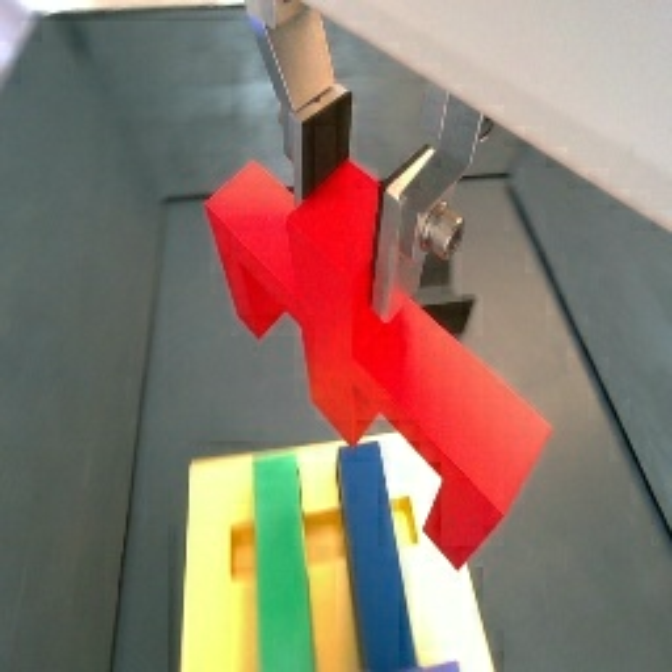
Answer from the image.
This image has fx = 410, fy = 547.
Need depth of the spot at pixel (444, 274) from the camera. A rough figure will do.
548 mm

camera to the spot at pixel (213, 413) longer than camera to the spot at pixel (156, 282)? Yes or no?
no

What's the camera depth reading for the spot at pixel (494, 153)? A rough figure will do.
696 mm

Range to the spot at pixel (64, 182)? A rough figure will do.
477 mm

